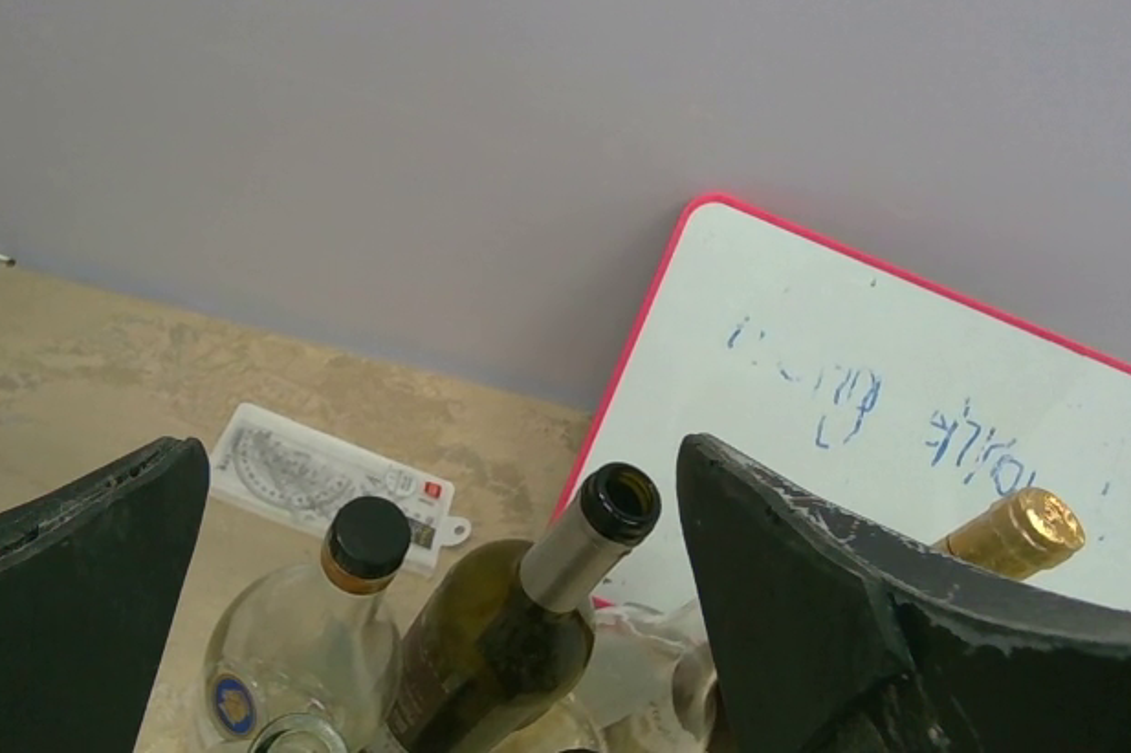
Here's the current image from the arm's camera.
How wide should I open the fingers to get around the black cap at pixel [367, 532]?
1.1 inches

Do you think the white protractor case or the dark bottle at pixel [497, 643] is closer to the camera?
The dark bottle

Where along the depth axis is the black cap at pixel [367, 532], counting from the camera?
10.8 inches

